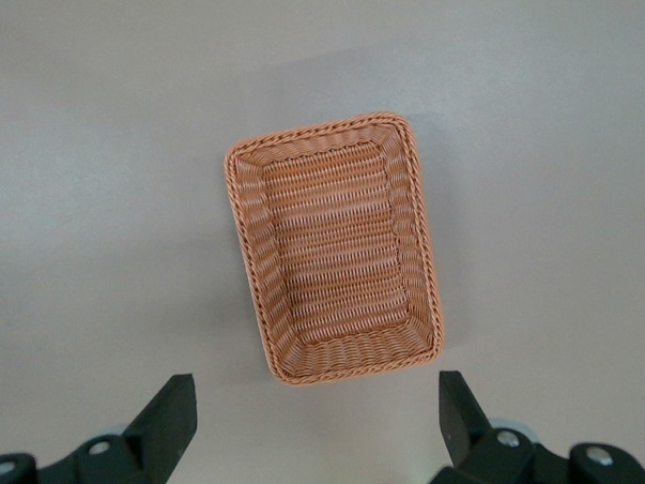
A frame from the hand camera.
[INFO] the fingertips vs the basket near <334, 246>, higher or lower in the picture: lower
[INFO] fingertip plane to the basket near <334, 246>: 17.2 in
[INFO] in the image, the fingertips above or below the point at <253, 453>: above
